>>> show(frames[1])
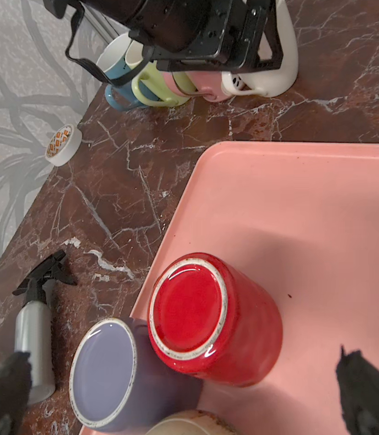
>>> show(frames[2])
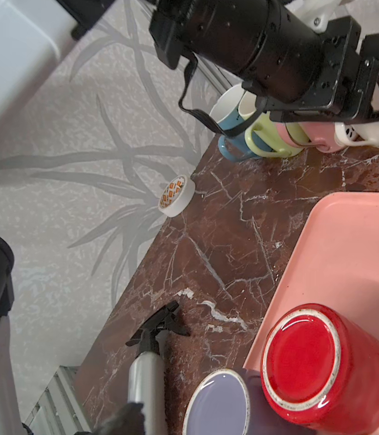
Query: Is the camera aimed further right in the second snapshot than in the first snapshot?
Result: No
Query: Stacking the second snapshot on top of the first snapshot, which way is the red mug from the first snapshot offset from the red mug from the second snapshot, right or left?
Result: Left
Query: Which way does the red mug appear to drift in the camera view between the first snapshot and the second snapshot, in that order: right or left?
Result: Right
